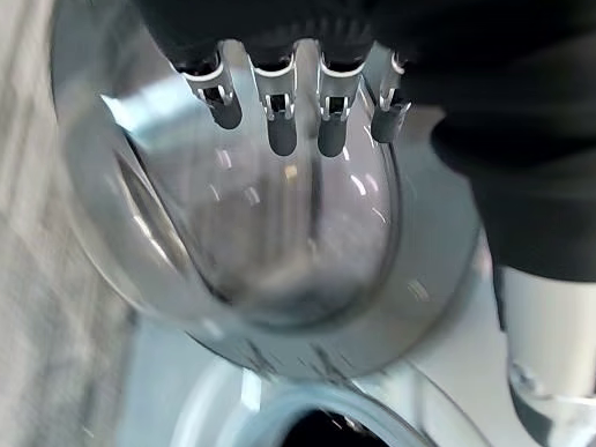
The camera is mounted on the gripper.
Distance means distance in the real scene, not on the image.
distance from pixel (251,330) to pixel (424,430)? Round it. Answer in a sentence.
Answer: The 3D distance between pixel (251,330) and pixel (424,430) comes to 8 inches.
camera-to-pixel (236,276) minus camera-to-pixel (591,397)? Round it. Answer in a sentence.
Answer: Along the optical axis, pixel (236,276) is offset behind pixel (591,397) by 12 inches.
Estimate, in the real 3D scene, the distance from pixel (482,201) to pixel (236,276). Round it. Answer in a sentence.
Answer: A string stretched from pixel (482,201) to pixel (236,276) would measure 13 inches.
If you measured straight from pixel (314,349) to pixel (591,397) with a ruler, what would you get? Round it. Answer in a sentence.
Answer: The estimated distance from pixel (591,397) to pixel (314,349) is 12 inches.
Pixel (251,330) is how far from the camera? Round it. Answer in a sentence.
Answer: From the lens, pixel (251,330) is about 16 inches away.
